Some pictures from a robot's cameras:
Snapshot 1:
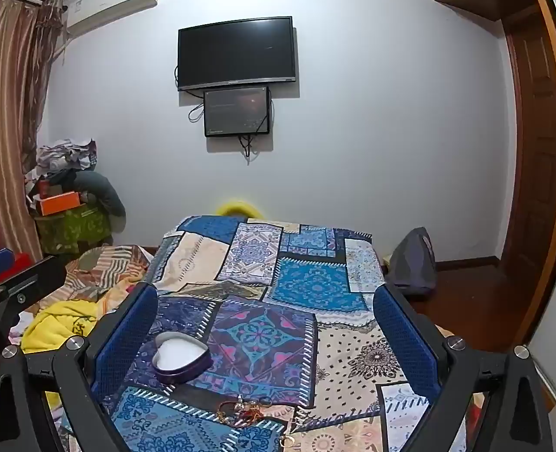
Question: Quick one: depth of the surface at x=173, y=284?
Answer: 0.72 metres

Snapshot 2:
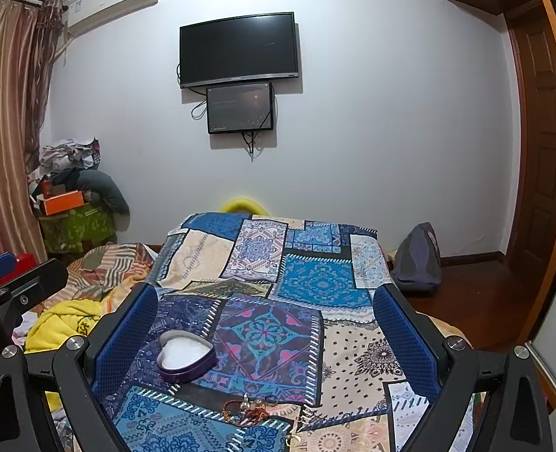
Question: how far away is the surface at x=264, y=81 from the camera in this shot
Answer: 1.40 metres

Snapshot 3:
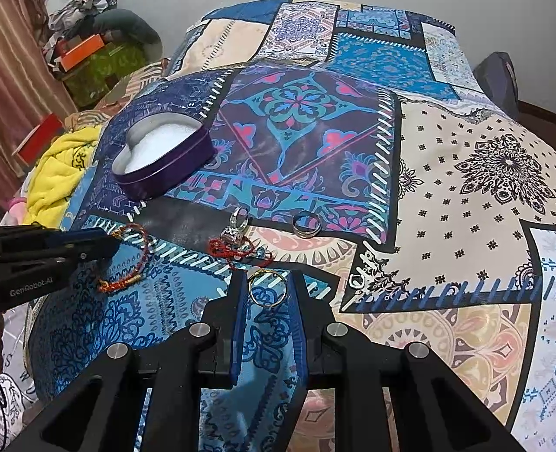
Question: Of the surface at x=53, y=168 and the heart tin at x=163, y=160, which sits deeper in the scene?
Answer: The surface at x=53, y=168

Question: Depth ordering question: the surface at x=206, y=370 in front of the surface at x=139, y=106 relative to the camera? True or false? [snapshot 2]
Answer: True

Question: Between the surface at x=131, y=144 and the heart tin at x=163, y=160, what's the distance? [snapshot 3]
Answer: 0.08 metres

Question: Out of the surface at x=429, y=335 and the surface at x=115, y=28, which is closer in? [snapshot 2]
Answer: The surface at x=429, y=335

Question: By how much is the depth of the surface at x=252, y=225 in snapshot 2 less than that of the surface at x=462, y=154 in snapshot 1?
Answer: 0.50 metres

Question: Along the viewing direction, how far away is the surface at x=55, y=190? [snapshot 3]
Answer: 0.39 metres

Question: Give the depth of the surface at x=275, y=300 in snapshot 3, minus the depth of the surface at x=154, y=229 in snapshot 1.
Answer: -1.63 metres

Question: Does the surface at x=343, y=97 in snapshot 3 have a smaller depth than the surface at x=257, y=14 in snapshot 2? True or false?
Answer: True

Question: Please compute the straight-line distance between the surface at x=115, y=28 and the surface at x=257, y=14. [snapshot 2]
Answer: 1.14 metres

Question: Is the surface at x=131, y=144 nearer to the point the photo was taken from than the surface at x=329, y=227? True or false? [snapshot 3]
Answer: False

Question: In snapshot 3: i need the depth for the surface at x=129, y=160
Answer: 0.24 metres

